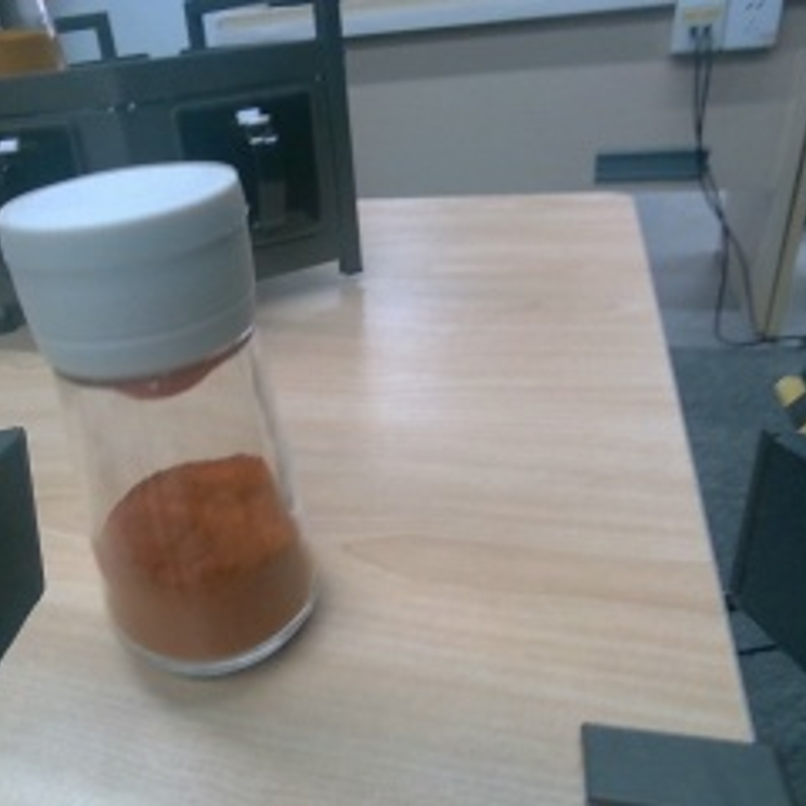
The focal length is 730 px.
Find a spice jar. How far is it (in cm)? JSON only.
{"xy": [125, 250], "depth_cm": 15.4}
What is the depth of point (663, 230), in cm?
178.2
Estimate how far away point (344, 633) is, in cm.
23.3
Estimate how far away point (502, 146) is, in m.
1.754
